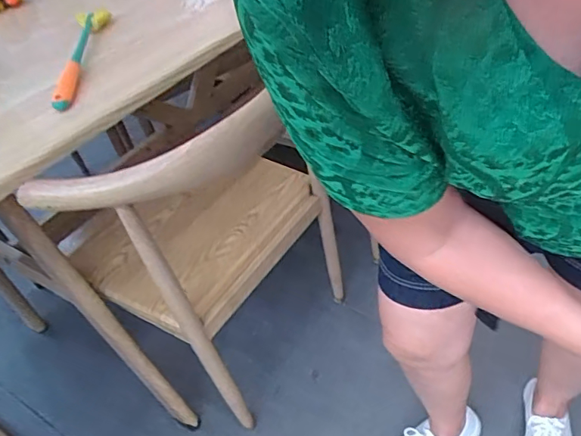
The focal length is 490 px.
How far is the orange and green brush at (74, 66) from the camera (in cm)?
77.3
